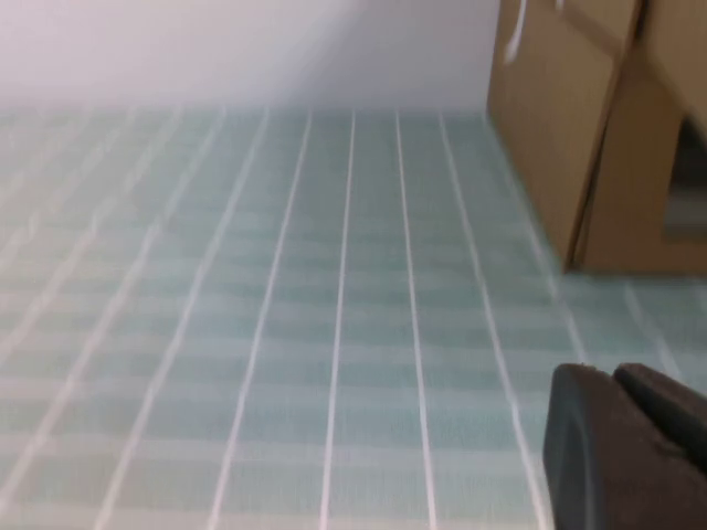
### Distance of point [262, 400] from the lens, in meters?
0.351 m

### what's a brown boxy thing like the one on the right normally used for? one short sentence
It's normally used to store or carry things.

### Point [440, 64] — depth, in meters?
0.713 m

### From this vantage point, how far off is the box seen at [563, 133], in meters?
0.470 m

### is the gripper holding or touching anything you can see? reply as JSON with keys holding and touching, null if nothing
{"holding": null, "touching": null}

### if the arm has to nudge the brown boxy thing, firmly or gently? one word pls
Gently

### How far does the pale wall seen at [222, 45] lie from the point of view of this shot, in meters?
0.703 m

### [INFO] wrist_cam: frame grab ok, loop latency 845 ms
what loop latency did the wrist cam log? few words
845 ms

